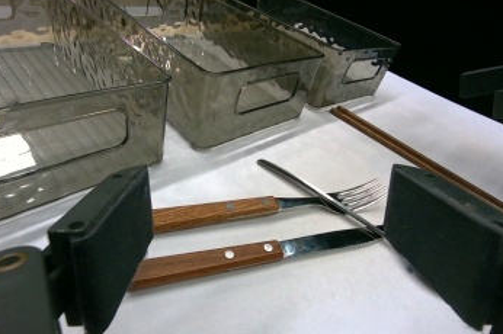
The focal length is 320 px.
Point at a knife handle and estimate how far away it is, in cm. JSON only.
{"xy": [166, 270], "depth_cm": 18.2}
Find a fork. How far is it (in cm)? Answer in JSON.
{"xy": [176, 218], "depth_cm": 21.0}
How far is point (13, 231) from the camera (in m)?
0.188
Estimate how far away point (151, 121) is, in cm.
22.7
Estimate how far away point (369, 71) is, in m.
0.413
